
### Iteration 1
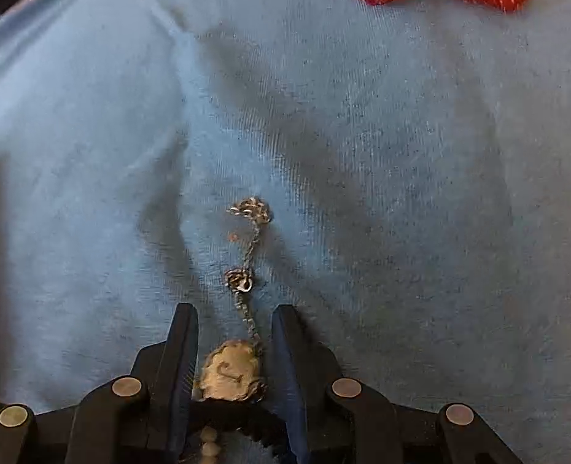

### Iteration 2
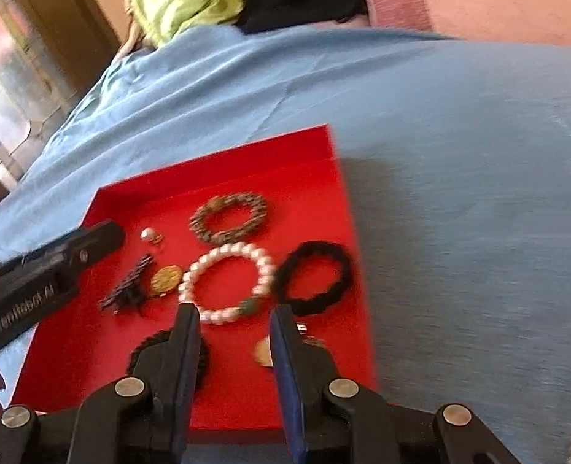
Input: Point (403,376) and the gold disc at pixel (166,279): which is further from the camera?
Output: gold disc at pixel (166,279)

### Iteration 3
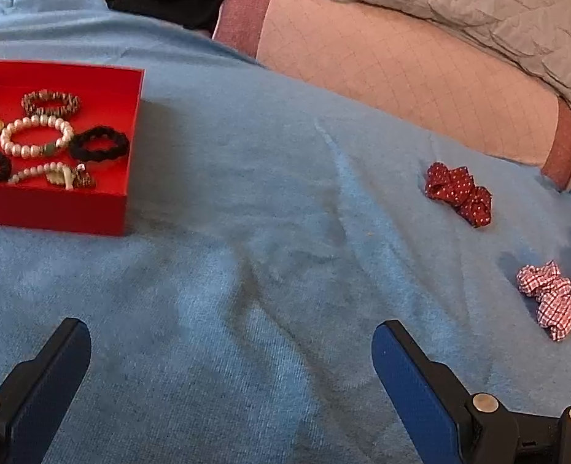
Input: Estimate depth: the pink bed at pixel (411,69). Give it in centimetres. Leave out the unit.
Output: 61.8
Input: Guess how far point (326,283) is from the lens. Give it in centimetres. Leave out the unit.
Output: 26.5
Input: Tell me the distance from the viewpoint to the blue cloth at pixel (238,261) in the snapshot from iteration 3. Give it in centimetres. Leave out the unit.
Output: 25.3
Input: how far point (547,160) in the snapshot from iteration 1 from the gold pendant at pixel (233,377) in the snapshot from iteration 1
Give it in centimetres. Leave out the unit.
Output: 14.3
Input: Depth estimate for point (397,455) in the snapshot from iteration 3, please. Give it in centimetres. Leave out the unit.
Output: 17.5
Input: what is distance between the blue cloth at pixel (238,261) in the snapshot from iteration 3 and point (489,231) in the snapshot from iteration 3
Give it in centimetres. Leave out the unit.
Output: 31.6
